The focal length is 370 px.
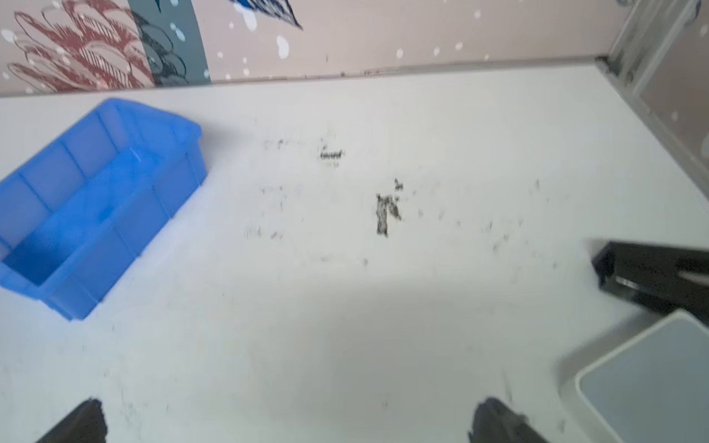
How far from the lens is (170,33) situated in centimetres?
47.5

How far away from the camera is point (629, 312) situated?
0.320m

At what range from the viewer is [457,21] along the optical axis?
512 mm

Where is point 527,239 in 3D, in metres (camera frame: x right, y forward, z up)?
(0.145, 0.357, -0.013)

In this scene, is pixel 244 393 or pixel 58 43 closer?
pixel 244 393

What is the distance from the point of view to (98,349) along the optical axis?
269 millimetres

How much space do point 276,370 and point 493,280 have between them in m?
0.186

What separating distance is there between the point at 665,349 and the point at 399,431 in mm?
177

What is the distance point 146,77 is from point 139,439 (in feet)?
1.530

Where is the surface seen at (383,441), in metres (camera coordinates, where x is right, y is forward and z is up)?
(0.016, 0.253, -0.131)

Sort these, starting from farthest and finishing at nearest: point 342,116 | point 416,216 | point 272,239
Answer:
point 342,116
point 416,216
point 272,239

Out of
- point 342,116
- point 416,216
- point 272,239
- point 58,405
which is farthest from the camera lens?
point 342,116

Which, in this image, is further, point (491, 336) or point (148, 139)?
point (148, 139)

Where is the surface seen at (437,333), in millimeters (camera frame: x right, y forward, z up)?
(59, 300, -77)

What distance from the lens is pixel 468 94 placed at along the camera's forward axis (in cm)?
48.3

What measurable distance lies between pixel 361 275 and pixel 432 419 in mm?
110

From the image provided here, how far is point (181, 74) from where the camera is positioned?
1.688ft

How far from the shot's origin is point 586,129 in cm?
44.7

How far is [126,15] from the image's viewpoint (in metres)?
0.452

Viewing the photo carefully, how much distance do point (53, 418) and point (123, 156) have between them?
25.7cm

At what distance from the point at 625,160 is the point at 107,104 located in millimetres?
534

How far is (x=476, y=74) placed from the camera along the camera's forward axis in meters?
0.507

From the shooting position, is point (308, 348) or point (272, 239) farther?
point (272, 239)
